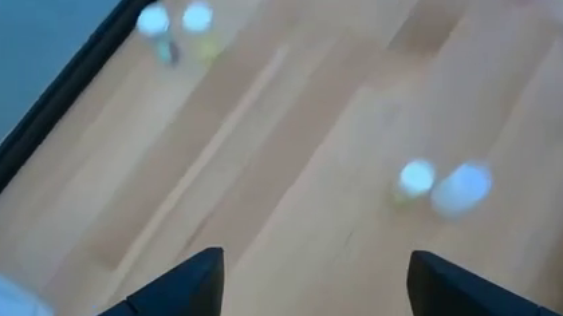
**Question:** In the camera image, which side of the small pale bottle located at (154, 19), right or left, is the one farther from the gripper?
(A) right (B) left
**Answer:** B

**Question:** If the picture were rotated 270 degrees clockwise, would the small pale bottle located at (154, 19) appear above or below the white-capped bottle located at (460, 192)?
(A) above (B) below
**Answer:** B

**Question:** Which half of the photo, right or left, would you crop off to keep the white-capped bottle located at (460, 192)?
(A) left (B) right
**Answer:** A

